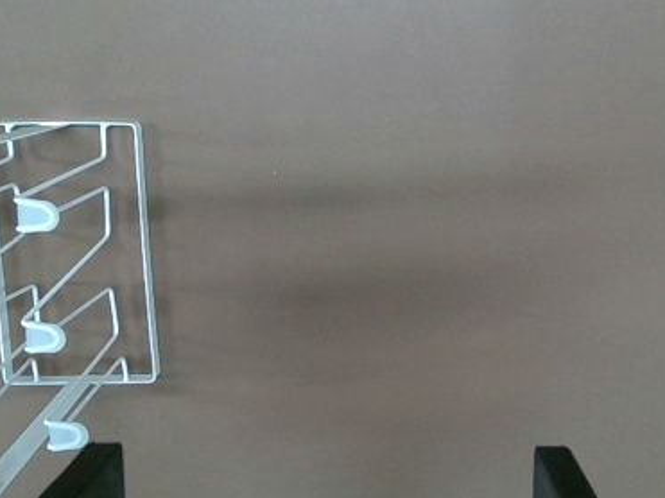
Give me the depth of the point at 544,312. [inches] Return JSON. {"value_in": 23.5}
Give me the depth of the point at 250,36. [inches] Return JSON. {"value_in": 21.2}
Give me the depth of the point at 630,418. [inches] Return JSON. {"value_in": 24.5}
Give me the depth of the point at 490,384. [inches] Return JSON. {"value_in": 24.3}
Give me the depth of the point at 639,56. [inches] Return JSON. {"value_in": 20.8}
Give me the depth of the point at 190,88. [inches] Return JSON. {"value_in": 21.8}
